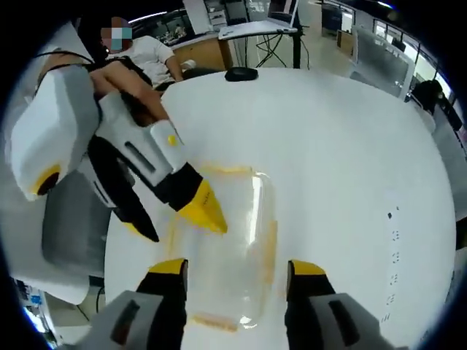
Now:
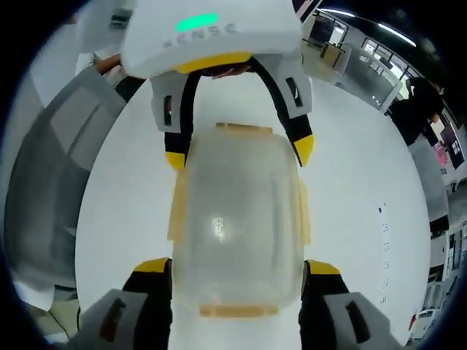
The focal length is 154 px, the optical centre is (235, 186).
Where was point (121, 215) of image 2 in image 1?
hidden
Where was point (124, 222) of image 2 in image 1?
hidden
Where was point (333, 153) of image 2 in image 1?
[332, 156]
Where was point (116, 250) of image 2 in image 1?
[135, 249]
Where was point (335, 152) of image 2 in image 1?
[335, 155]
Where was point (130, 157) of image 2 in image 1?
hidden
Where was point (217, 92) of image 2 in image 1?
[216, 109]
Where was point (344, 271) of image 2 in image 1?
[334, 284]
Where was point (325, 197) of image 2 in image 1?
[317, 205]
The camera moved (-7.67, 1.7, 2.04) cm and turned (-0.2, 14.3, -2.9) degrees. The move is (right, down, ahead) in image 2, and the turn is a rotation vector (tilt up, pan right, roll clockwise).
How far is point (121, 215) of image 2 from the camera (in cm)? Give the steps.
Match in image 1: hidden, so can't triangulate
Depth by eye: about 17.7 cm
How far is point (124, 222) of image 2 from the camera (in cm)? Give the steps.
Match in image 1: hidden, so can't triangulate
Depth by eye: about 17.4 cm
